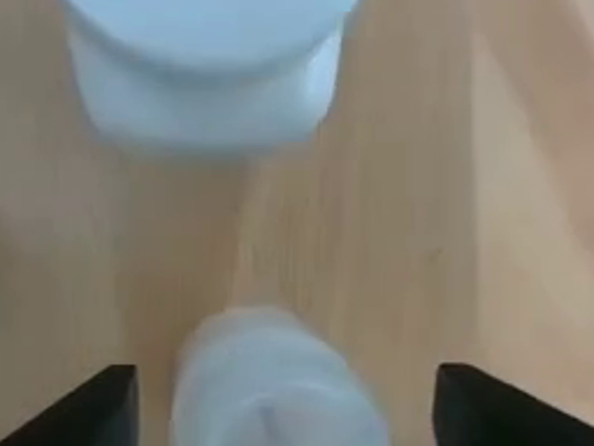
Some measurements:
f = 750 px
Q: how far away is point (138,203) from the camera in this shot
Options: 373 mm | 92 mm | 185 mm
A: 185 mm
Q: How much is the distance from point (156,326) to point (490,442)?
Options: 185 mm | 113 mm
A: 113 mm
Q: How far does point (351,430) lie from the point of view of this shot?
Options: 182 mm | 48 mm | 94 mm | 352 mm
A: 182 mm
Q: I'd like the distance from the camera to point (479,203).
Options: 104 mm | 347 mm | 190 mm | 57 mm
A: 347 mm
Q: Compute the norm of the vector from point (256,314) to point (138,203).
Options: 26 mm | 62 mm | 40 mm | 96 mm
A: 40 mm
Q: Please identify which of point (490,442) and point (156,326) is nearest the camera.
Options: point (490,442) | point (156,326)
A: point (490,442)
